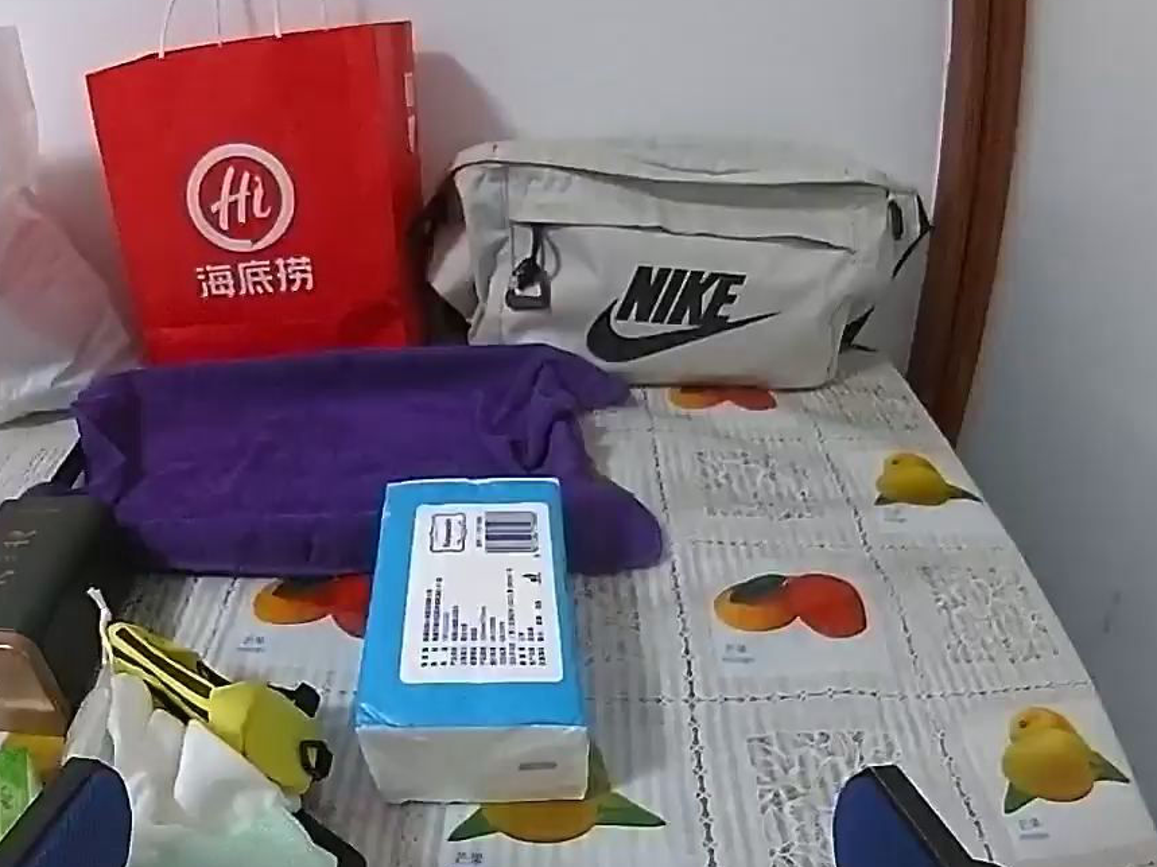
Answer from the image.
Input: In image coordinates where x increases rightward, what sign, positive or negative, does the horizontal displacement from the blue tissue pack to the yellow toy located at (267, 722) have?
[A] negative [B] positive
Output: [A] negative
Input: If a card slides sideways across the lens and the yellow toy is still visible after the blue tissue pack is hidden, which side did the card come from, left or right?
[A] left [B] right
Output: [B] right
